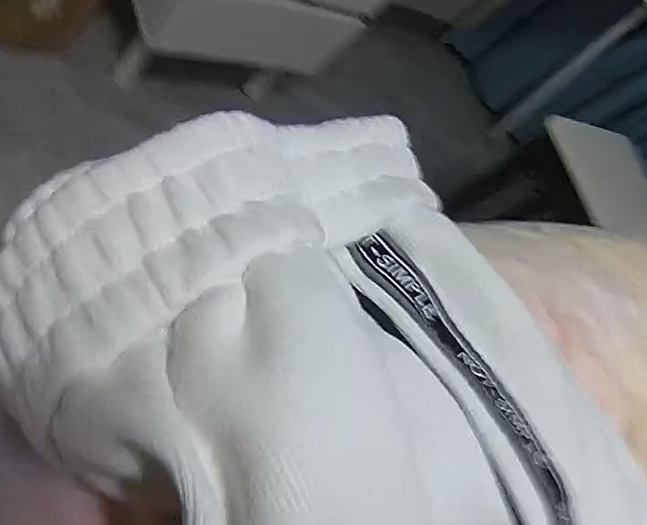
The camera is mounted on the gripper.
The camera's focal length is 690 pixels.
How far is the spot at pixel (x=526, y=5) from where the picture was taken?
1.86 m
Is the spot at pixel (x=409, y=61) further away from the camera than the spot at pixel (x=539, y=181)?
Yep
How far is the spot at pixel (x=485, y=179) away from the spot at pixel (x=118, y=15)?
0.77 m
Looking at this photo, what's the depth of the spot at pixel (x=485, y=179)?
1.29 m
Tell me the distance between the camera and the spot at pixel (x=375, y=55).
1.73 m
